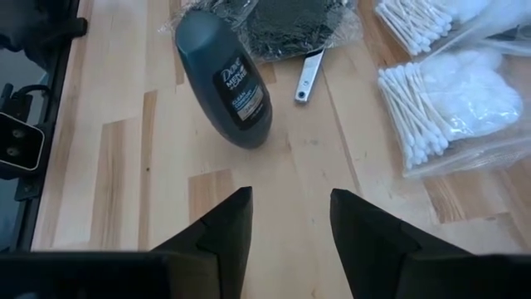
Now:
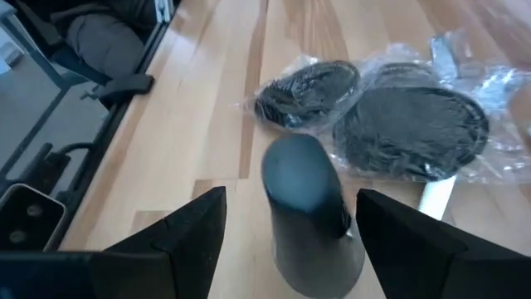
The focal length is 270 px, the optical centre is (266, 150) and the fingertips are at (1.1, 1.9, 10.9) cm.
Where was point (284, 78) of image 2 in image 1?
out of view
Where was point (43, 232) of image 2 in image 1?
[30, 149]
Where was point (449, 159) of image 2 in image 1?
[314, 35]
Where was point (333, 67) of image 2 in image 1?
out of view
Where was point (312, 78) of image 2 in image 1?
out of view
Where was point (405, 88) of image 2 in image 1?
out of view
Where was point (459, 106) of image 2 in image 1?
out of view
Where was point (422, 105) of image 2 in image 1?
[299, 1]
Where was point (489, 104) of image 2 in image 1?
out of view
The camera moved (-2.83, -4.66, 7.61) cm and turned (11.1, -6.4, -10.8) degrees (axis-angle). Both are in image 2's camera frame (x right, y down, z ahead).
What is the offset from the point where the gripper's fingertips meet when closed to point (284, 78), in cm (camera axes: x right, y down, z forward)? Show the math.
In image 1: out of view, so can't triangulate
Depth ≈ 25.7 cm
Right of the camera = (x − centre x) × depth ÷ focal length = (284 − 266) × 25.7 ÷ 270 = 1.7 cm
Down from the camera = (y − centre y) × depth ÷ focal length = (78 − 150) × 25.7 ÷ 270 = -6.9 cm
From the fingertips = (right, down, depth) − fingertips = (1.7, -6.9, 25.7) − (1.1, 1.9, 10.9) = (0.6, -8.8, 14.8) cm
Would closing now pinch that exact spot? no
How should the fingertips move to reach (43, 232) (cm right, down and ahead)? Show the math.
In image 1: (30, 149)
Lens distortion: small
Without the rotation = (30, 149) rotated by (-11.1, 6.4, 10.8) degrees = (77, 161)
Shift in y = 161 − 232 = -71 px
Pixels from centre = 161 − 150 = 11 px
Depth = (focal length × move down − pixels from centre × move ahead) ÷ shift = (270 × (-4.66) − 11 × 7.61) ÷ (-71) = (-1258.2 − 83.71) ÷ (-71) = -1341.91 ÷ (-71) = 18.9 cm
Right of the camera ≈ -15.8 cm
Down from the camera ≈ 5.8 cm
From the fingertips = (right, down, depth) − fingertips = (-15.8, 5.8, 18.9) − (1.1, 1.9, 10.9) = (-16.9, 3.9, 8.0) cm
Would closing now pinch that exact spot? no
